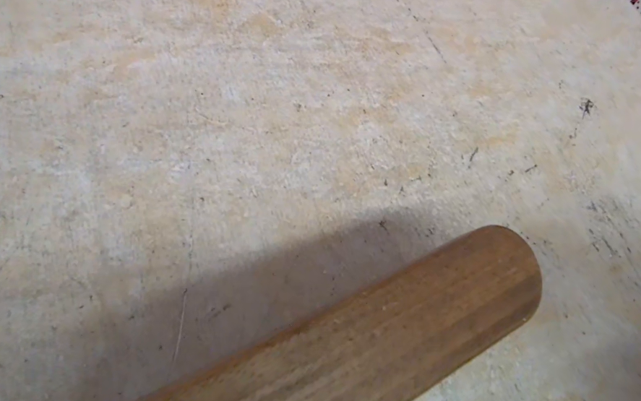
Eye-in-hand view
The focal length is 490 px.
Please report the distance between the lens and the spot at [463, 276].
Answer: roughly 238 mm
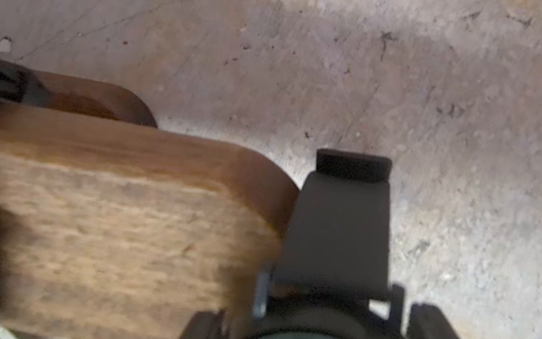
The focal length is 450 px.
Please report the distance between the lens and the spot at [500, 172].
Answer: roughly 177 mm
